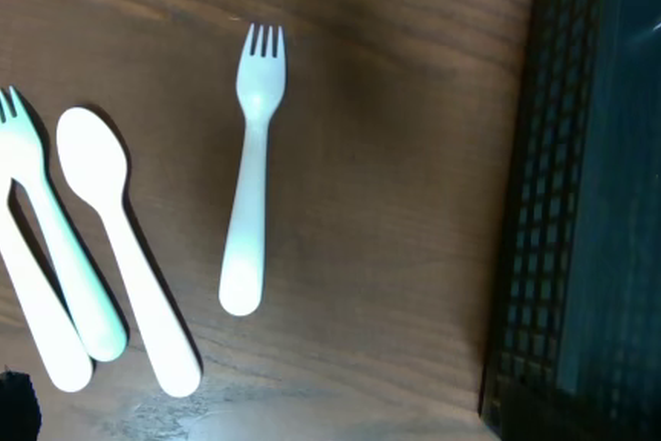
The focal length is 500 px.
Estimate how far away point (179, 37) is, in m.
0.28
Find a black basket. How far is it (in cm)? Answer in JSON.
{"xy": [618, 320], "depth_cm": 26.3}
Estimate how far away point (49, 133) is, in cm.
27.3
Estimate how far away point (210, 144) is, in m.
0.27
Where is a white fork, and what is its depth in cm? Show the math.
Location: (262, 71)
Edges: (240, 315), (264, 43)
Apparent size = √((264 - 240)² + (315 - 43)²) = 273 px
True size ≈ 15.0 cm
Depth = focal length × true size / apparent size = 500 × 15.0 / 273 = 27.5 cm
